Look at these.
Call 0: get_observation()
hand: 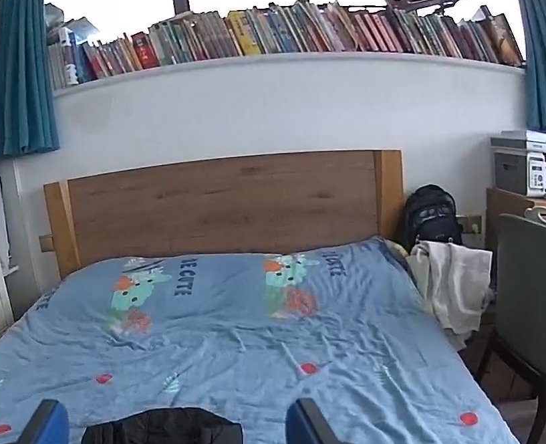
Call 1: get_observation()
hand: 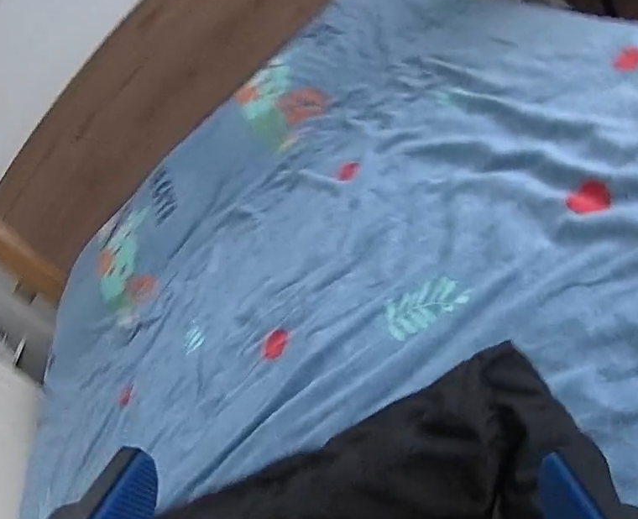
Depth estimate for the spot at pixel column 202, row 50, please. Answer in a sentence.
The range from the camera to the spot at pixel column 202, row 50 is 1.35m.
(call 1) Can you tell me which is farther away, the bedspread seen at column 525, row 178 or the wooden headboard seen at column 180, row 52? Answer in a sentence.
Of the bedspread seen at column 525, row 178 and the wooden headboard seen at column 180, row 52, the one with the larger depth is the wooden headboard.
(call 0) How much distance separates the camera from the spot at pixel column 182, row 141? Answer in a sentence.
The depth of the spot at pixel column 182, row 141 is 1.72m.
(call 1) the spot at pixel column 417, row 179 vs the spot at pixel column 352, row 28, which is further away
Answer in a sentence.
Of the spot at pixel column 417, row 179 and the spot at pixel column 352, row 28, the one farther from the camera is the spot at pixel column 352, row 28.
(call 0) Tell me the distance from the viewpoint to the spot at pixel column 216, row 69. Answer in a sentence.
The distance between the camera and the spot at pixel column 216, row 69 comes out to 1.68m.
